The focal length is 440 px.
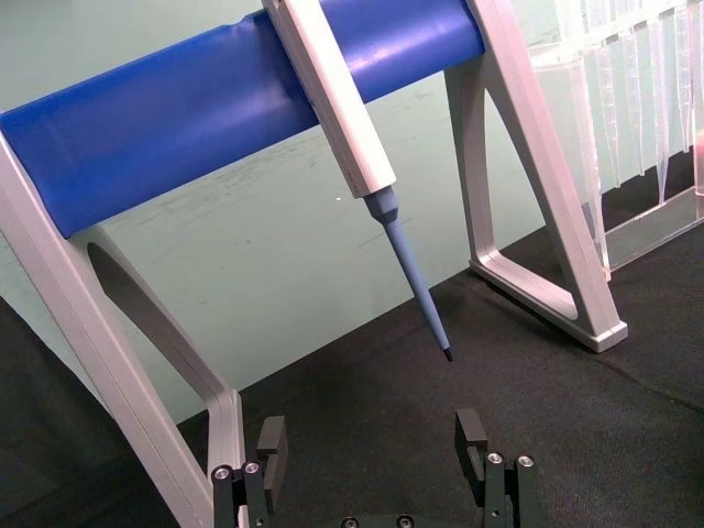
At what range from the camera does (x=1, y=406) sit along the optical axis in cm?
52.4

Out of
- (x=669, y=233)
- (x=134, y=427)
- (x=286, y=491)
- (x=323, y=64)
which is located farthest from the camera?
(x=669, y=233)

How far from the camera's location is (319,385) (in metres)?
0.371

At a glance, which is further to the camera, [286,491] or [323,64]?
[286,491]

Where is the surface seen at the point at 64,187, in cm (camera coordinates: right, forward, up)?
(-15.0, 22.2, 3.6)

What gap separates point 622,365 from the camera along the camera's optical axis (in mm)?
268

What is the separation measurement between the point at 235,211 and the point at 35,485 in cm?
43.4

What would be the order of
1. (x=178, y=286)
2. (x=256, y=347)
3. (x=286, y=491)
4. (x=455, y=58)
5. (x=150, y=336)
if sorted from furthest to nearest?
(x=256, y=347) > (x=178, y=286) > (x=150, y=336) > (x=286, y=491) > (x=455, y=58)

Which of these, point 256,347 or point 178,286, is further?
point 256,347

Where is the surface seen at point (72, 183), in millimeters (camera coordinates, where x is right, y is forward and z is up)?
(-146, 223, 39)

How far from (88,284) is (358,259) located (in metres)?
0.528

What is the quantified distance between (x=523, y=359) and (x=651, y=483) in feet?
0.350

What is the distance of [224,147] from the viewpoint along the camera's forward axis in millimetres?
236

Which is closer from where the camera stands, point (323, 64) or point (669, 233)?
point (323, 64)

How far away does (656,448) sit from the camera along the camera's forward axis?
22.0 cm

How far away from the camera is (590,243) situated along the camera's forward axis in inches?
10.80

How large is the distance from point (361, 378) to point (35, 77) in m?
0.528

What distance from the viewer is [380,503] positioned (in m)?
0.252

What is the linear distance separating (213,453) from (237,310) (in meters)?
0.371

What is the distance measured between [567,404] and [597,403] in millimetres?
17

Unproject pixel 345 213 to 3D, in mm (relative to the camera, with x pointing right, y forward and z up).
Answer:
(-13, 700, 70)

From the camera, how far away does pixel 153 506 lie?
32.0 cm

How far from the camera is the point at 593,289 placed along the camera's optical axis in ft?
0.916
